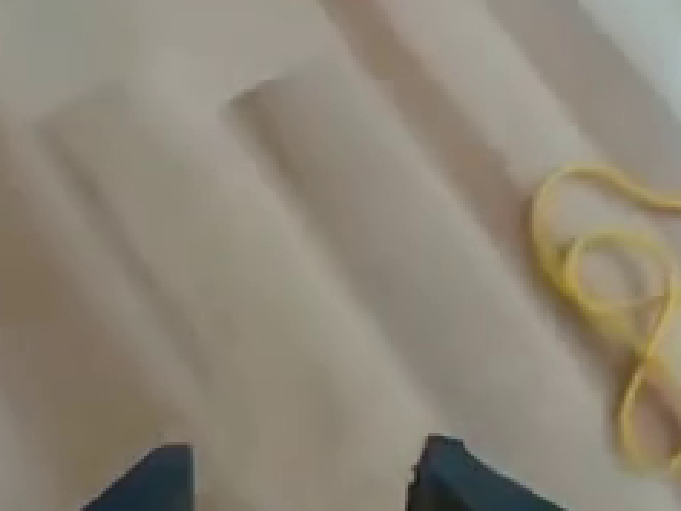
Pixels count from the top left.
For this image, determine the depth of point (366, 268). Use a full sentence.
Answer: In camera coordinates, point (366, 268) has a depth of 257 millimetres.
What's the depth of point (122, 35) in this frame? Use a full sentence.
Answer: Point (122, 35) is at a depth of 256 millimetres.
what is distance between point (366, 268) and point (360, 340)
Use a full sentence.
Answer: Going straight from point (366, 268) to point (360, 340) covers 20 millimetres.
Quick check: how far is point (639, 53) from point (389, 483)? Use a full sentence.
Answer: The estimated distance from point (389, 483) to point (639, 53) is 154 millimetres.
i need the depth for point (639, 53)
Use a full sentence.
Answer: Point (639, 53) sits 301 millimetres from the camera.
Depth reading at point (389, 483)? Use a full sentence.
Answer: Seen from the camera, point (389, 483) lies at a depth of 243 millimetres.
